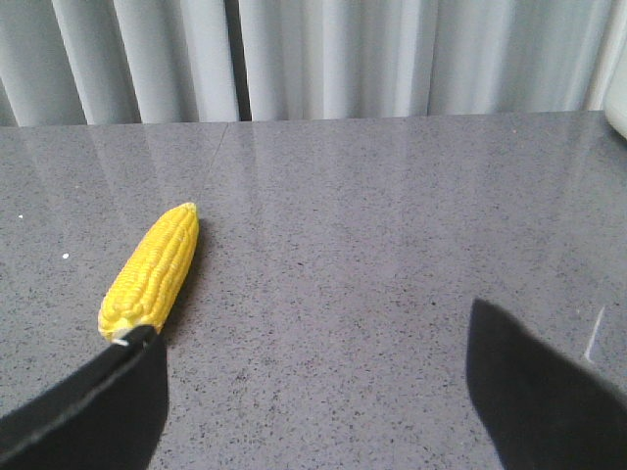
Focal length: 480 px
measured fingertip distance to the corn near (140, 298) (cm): 27.0
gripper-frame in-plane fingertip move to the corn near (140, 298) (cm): left by 12.9 / down by 10.4
